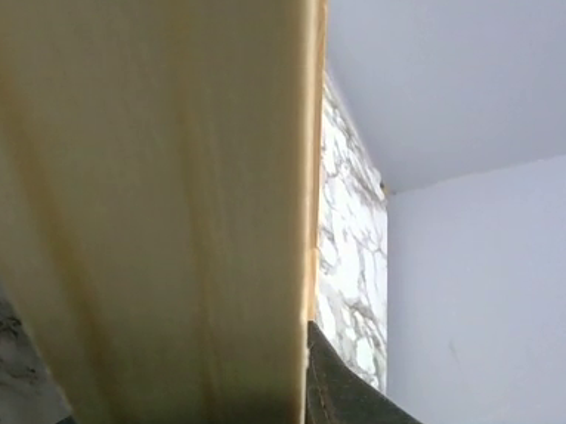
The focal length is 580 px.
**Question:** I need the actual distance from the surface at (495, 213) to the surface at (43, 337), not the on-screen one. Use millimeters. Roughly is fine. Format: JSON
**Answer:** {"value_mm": 774}

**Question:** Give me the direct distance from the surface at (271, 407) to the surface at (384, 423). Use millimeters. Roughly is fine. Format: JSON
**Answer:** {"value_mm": 20}

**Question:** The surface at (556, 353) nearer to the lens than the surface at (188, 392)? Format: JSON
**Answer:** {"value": false}

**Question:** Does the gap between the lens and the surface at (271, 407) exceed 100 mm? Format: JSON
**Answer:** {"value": false}

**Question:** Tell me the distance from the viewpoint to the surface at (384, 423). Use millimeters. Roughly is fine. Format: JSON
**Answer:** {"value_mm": 78}

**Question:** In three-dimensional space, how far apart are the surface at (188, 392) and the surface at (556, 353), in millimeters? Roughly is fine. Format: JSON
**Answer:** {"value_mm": 655}

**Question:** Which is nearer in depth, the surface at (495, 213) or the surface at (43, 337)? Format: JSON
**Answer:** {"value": "surface at (43, 337)"}

